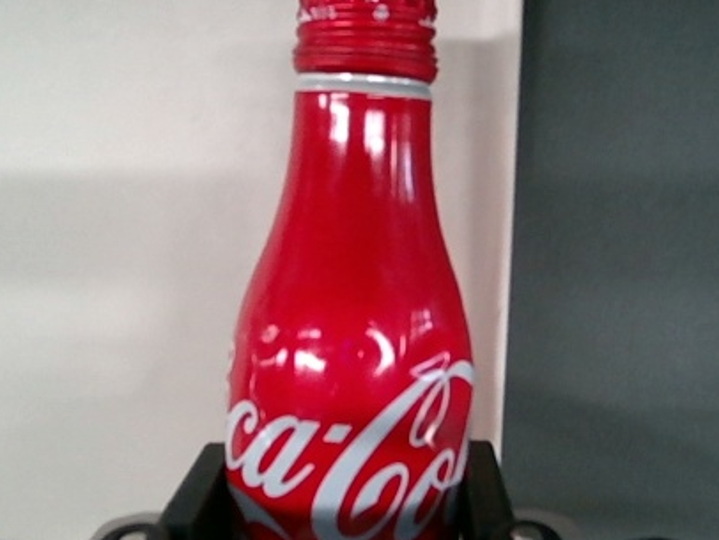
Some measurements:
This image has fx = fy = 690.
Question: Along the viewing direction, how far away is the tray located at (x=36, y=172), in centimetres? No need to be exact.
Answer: About 20cm.

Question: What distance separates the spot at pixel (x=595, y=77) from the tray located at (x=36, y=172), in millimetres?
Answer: About 163mm.

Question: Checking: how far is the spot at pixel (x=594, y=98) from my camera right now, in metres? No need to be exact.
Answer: About 0.18m.

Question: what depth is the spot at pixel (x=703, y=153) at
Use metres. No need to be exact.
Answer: About 0.18m.

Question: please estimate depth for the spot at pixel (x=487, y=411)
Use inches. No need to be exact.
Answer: About 8in.

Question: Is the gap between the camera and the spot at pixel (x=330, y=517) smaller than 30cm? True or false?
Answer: True.

